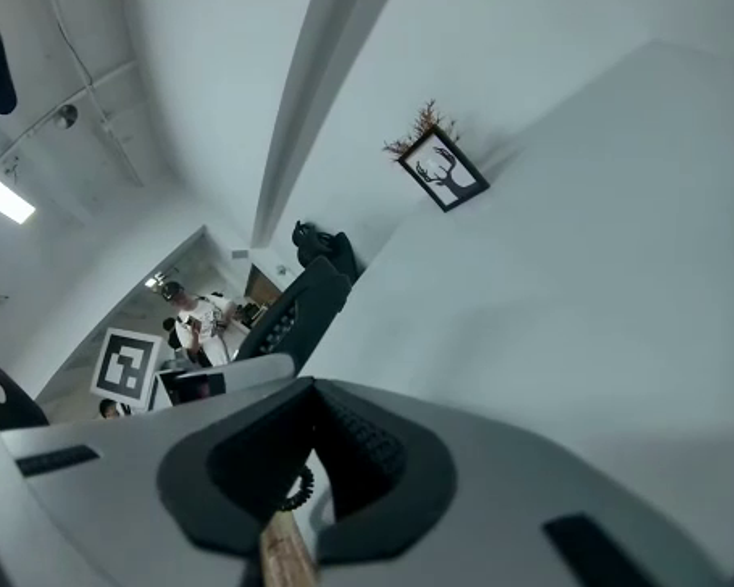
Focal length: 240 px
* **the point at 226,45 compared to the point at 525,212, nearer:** the point at 525,212
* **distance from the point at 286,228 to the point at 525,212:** 1.824 metres
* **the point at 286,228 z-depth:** 1.876 metres
